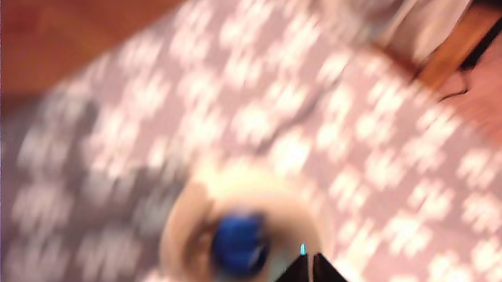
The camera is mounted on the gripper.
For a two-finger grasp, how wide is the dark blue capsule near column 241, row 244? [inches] 1.4 inches
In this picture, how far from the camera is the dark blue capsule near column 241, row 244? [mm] 232 millimetres
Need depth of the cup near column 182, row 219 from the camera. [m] 0.207 metres
